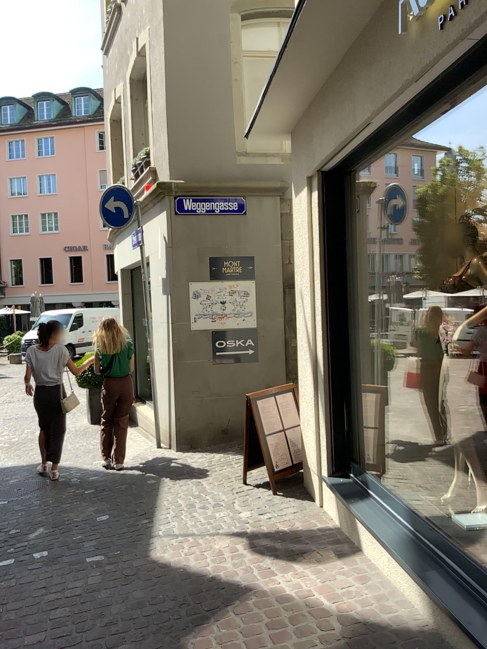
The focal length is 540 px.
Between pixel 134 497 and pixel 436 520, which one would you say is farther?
pixel 134 497

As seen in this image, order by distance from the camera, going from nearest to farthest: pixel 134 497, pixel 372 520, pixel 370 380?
pixel 372 520 < pixel 370 380 < pixel 134 497

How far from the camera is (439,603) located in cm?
239

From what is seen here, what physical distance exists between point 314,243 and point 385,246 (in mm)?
511

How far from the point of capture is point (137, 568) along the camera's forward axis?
3.27 meters

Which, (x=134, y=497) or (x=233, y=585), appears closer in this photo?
(x=233, y=585)

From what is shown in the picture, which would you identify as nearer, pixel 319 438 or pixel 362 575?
pixel 362 575

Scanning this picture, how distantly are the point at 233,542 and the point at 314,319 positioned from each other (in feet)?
5.44

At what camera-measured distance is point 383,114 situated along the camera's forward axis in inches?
107

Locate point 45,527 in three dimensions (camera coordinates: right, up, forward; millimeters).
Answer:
(-1507, -1552, 4105)

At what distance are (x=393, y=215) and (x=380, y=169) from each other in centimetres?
34

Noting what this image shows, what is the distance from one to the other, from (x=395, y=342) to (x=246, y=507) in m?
1.70

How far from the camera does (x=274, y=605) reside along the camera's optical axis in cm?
270

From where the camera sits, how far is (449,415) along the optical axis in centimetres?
332

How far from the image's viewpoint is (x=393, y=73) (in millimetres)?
2473

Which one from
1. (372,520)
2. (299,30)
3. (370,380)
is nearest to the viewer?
(299,30)

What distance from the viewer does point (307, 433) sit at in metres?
4.24

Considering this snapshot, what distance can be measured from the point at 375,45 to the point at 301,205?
164cm

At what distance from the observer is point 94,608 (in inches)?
112

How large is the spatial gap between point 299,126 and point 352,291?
4.92 feet

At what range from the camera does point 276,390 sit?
4.85m

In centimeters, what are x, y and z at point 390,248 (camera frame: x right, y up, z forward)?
(106, 54, 391)

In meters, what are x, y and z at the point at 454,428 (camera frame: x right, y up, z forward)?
(1.27, -0.64, 3.29)
